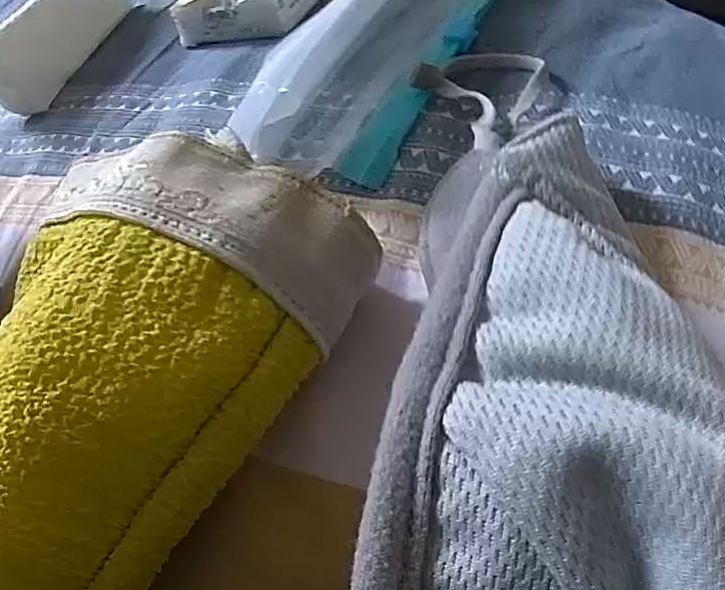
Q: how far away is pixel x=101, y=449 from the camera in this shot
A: around 0.107 meters
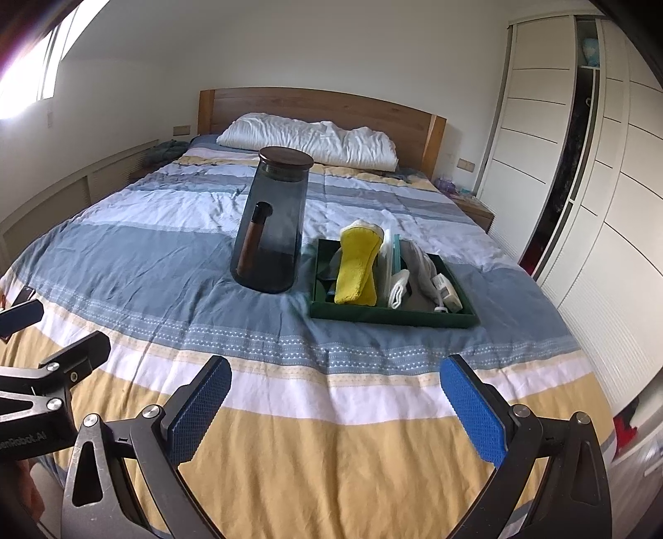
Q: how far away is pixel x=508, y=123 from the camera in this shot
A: around 1.376 meters
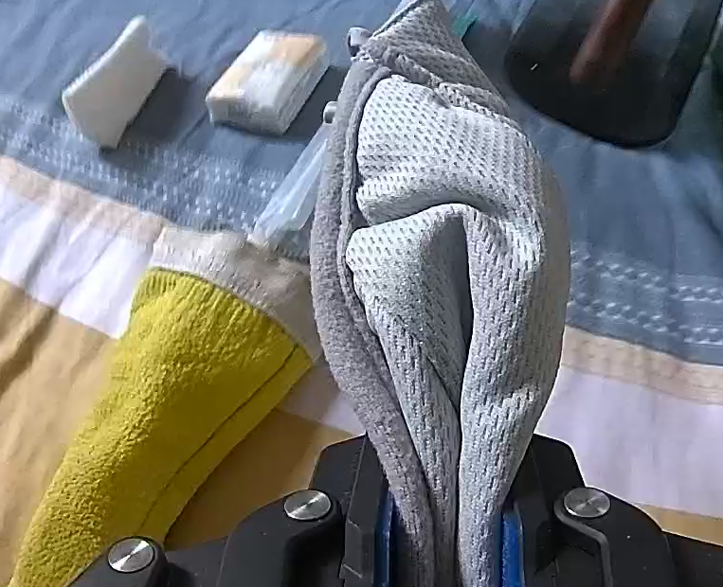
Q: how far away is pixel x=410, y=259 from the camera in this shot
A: around 0.099 meters
